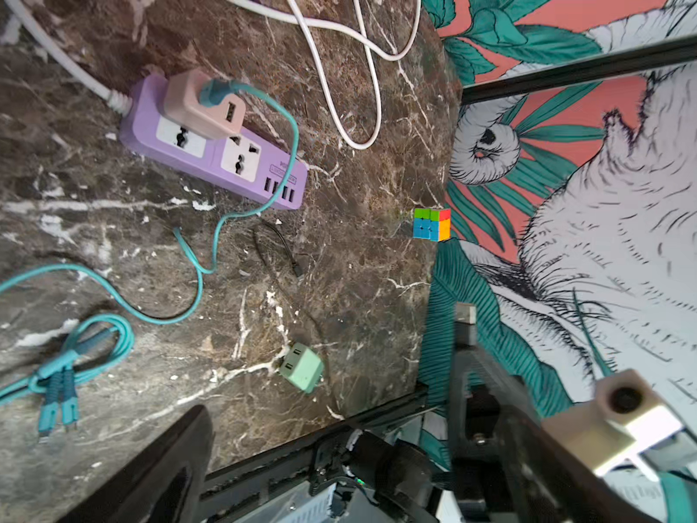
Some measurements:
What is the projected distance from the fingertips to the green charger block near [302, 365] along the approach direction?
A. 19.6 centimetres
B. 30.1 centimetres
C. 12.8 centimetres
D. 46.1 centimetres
A
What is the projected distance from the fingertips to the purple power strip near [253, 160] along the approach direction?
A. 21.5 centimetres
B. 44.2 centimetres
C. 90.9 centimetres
A
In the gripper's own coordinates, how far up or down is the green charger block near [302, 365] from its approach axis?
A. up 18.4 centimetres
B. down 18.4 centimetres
B
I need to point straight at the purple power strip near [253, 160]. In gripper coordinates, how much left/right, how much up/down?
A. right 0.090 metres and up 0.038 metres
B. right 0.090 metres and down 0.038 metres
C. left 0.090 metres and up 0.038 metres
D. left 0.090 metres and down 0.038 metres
C
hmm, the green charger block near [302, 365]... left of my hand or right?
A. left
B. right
A
